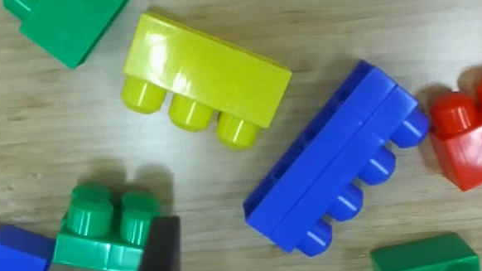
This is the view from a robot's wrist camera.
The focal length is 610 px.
the yellow brick at 223,79_width - 0.06 m
the yellow brick at 223,79 longest visible dimension - 0.09 m
3D dist the green brick at 101,239 to the green Lego at 68,9 - 0.13 m
